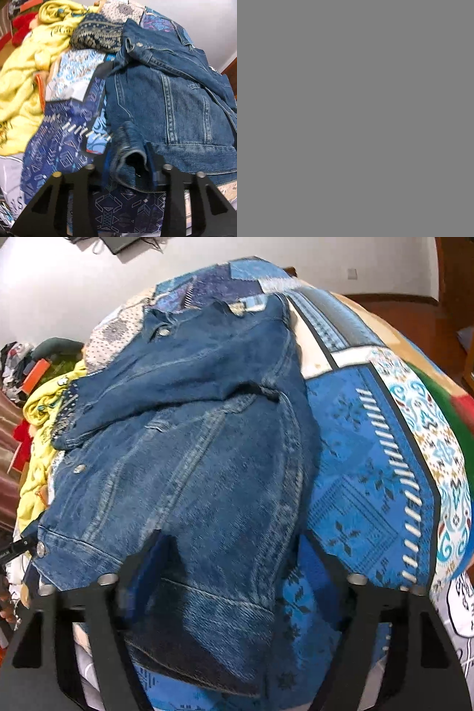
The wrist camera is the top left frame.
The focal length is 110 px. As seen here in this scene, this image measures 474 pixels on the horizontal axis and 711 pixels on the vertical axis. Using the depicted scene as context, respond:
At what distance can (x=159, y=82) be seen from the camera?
0.548ft

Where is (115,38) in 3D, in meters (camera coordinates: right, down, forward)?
(-0.015, -0.234, 0.268)

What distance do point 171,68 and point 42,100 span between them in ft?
0.95

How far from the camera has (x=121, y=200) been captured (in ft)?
0.37

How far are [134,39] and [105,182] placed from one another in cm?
30.9

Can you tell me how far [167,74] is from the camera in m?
0.20

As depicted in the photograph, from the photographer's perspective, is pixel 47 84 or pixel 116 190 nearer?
pixel 116 190

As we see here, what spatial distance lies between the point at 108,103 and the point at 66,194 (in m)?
0.15

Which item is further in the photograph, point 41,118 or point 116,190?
point 41,118

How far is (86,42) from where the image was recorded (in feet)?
0.78

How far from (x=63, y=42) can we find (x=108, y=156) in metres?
0.33

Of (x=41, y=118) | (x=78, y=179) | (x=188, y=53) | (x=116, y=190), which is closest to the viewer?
(x=78, y=179)

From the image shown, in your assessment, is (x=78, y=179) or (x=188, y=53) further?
(x=188, y=53)

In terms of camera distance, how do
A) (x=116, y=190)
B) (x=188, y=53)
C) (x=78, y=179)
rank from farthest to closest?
(x=188, y=53), (x=116, y=190), (x=78, y=179)

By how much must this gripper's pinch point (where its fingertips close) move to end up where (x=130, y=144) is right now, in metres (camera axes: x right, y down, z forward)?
(-0.001, -0.010, -0.030)

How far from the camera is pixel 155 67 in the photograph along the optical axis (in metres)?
0.20

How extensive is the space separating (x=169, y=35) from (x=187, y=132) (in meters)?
0.38

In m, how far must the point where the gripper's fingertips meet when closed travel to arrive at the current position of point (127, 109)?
0.06

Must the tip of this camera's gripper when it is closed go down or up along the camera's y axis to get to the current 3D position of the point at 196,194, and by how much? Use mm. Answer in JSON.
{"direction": "down", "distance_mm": 17}

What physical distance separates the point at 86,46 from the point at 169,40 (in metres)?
0.27

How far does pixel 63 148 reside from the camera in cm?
14.1

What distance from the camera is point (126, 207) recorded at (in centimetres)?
10.8

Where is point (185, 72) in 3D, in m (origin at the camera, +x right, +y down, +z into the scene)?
(0.154, -0.109, 0.211)

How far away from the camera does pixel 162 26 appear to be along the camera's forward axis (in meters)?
0.42

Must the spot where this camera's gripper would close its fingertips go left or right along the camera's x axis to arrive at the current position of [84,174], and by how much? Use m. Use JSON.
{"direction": "left", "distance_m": 0.036}

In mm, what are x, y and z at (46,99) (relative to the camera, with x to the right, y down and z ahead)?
(-157, -39, 202)

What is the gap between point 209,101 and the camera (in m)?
0.14
